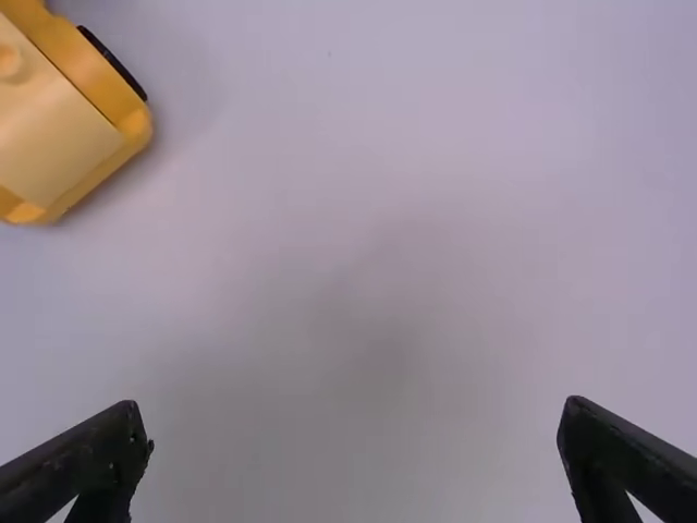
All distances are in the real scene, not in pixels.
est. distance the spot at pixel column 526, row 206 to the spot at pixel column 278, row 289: 106 mm
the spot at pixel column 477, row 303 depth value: 171 mm
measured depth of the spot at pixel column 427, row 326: 167 mm
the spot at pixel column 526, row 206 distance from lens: 176 mm
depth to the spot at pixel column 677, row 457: 66 mm
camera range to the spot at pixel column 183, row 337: 151 mm
